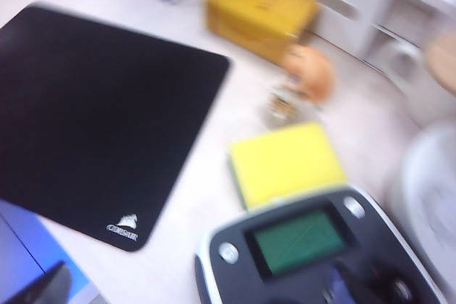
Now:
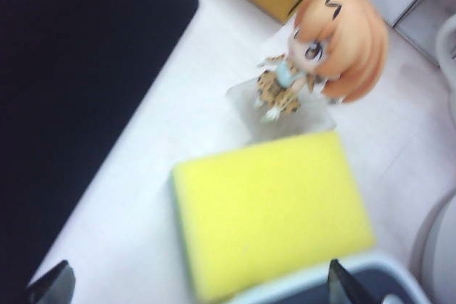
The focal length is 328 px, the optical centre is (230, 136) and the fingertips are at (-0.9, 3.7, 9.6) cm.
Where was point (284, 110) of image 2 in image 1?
[286, 113]
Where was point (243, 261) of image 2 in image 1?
[270, 187]
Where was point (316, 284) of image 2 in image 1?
[310, 194]
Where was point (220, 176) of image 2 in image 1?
[253, 147]
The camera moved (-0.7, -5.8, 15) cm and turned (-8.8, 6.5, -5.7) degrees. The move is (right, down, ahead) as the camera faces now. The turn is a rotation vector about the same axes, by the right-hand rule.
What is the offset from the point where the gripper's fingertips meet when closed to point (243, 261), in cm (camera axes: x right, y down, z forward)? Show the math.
Match in image 1: (270, 187)
Lens distortion: small
Corrected for the turn = (270, 187) rotated by (8.8, -6.5, 5.7) degrees = (230, 138)
Disparity in y = 138 - 261 = -123 px
Pixels from centre = 138 - 136 = 2 px
Depth = (focal length × move down - pixels from centre × move ahead) / disparity = (328 × (-5.8) - 2 × 15) / (-123) = (-1902.4 - 30) / (-123) = -1932.4 / (-123) = 15.7 cm
Right of the camera = (x - centre x) × depth / focal length = (243 - 230) × 15.7 / 328 = 0.6 cm
Down from the camera = (y - centre y) × depth / focal length = (261 - 136) × 15.7 / 328 = 6.0 cm
Offset = (right, down, depth) - fingertips = (0.6, 6.0, 15.7) - (-0.9, 3.7, 9.6) = (1.5, 2.3, 6.1) cm
Between the fingers? no
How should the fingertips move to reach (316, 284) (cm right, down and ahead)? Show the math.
Match in image 1: (310, 194)
Lens distortion: small
Corrected for the turn = (310, 194) rotated by (8.8, -6.5, 5.7) degrees = (267, 148)
Disparity in y = 148 - 284 = -136 px
Pixels from centre = 148 - 136 = 12 px
Depth = (focal length × move down - pixels from centre × move ahead) / disparity = (328 × (-5.8) - 12 × 15) / (-136) = (-1902.4 - 180) / (-136) = -2082.4 / (-136) = 15.3 cm
Right of the camera = (x - centre x) × depth / focal length = (316 - 230) × 15.3 / 328 = 4.0 cm
Down from the camera = (y - centre y) × depth / focal length = (284 - 136) × 15.3 / 328 = 6.9 cm
Offset = (right, down, depth) - fingertips = (4.0, 6.9, 15.3) - (-0.9, 3.7, 9.6) = (4.9, 3.2, 5.7) cm
Between the fingers? no
